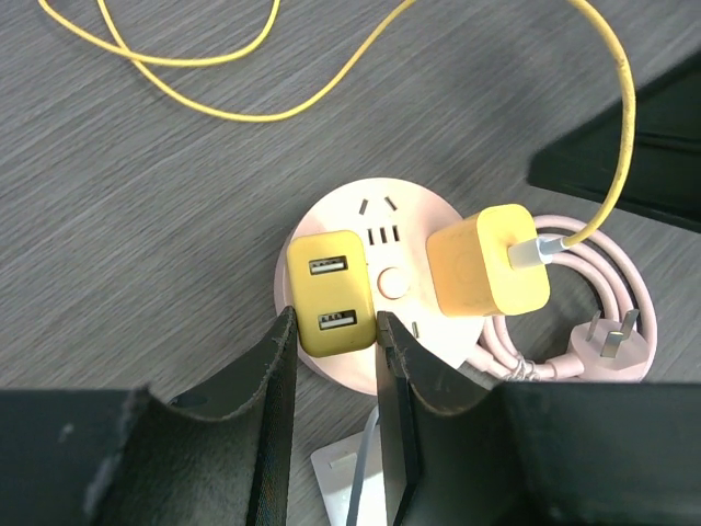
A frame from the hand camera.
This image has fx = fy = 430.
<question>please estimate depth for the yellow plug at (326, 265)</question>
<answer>138 mm.</answer>
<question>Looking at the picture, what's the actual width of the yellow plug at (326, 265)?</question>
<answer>25 mm.</answer>
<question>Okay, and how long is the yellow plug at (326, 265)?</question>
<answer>39 mm.</answer>
